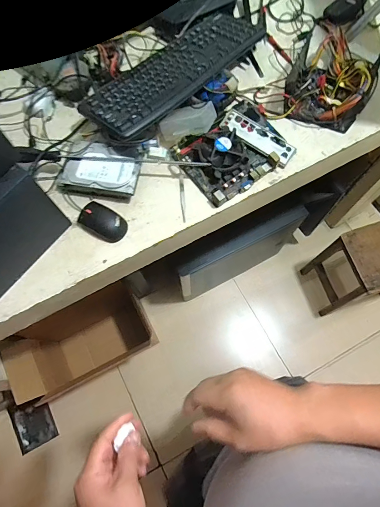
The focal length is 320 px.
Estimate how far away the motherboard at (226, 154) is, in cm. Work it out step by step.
Opposite edges: (192, 181), (274, 129)
True size parallel to the image plane: about 20.0 cm
Size in the image = sqrt((274 - 192)^2 + (181 - 129)^2) = 97 px
Distance = focal length * true size / size in the image = 320 * 20.0 / 97 = 66.0 cm
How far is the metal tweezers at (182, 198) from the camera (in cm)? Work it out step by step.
Opposite edges: (180, 174), (184, 223)
True size parallel to the image plane: about 9.8 cm
Size in the image = sqrt((184 - 180)^2 + (223 - 174)^2) = 49 px
Distance = focal length * true size / size in the image = 320 * 9.8 / 49 = 64.0 cm
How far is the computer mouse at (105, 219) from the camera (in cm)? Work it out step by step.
Opposite edges: (81, 210), (124, 236)
True size parallel to the image plane: about 9.8 cm
Size in the image = sqrt((124 - 81)^2 + (236 - 210)^2) = 50 px
Distance = focal length * true size / size in the image = 320 * 9.8 / 50 = 62.7 cm
